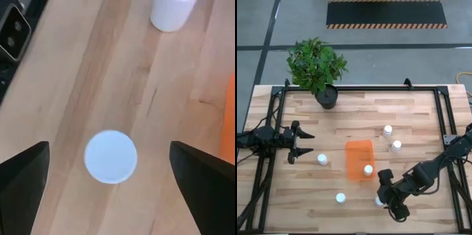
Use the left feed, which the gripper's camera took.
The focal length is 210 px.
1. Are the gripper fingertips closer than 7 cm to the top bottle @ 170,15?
no
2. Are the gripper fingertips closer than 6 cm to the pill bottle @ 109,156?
yes
